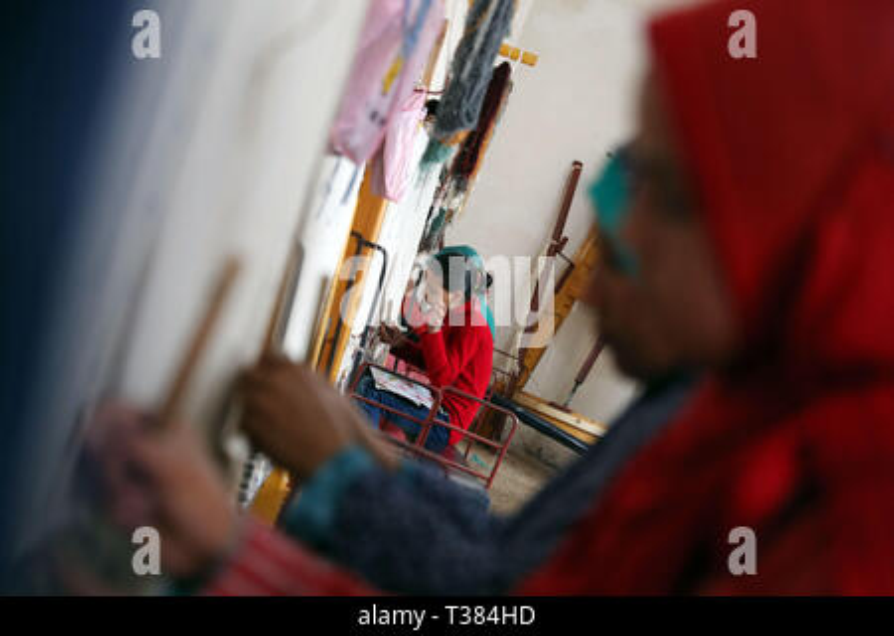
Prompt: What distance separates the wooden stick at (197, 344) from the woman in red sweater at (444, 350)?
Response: 2085 millimetres

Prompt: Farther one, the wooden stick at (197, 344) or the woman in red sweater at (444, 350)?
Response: The woman in red sweater

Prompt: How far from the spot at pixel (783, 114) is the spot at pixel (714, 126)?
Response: 60 millimetres

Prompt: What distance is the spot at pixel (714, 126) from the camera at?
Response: 678 millimetres

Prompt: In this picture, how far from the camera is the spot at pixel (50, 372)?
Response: 733 millimetres

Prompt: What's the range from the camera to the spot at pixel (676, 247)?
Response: 705 millimetres

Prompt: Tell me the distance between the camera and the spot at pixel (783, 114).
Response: 667 millimetres

